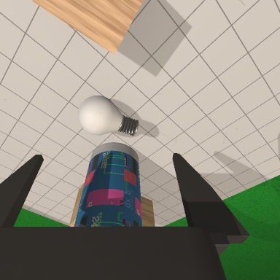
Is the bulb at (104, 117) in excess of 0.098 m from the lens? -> Yes.
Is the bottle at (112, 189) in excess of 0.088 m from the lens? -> Yes.
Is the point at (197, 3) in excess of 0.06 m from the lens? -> Yes.
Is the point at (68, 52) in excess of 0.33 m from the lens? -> No.
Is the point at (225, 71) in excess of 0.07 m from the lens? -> Yes.
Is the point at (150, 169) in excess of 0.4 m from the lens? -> No.
